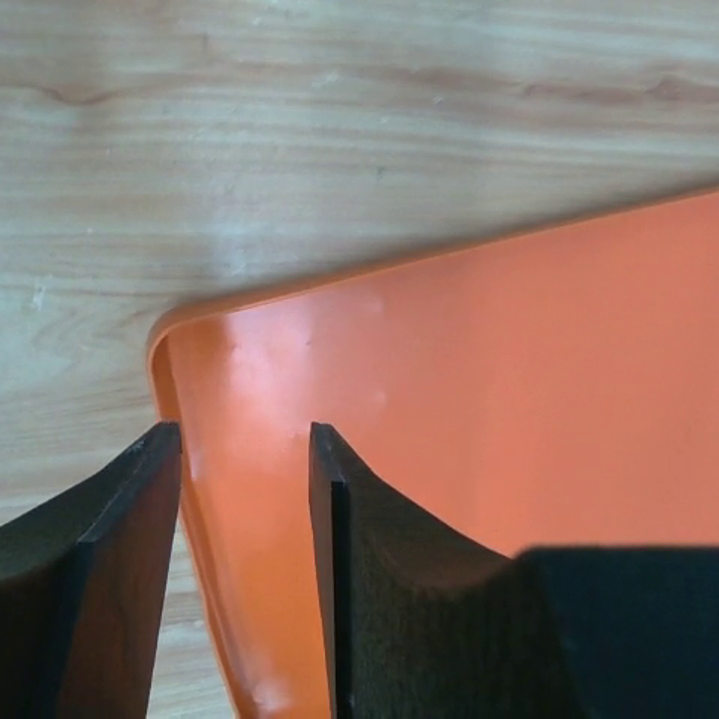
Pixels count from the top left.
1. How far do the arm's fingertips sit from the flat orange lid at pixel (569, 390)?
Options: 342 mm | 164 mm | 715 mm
164 mm
